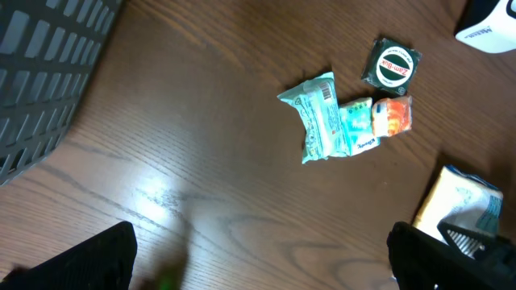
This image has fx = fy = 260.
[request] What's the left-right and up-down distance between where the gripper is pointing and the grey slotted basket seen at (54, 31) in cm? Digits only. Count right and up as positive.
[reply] -15.8, 6.4
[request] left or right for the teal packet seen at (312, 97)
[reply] right
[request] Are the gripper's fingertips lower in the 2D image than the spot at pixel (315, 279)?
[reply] no
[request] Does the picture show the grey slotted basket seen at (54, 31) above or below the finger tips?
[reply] above
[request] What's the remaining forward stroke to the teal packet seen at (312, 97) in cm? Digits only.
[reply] 26.8
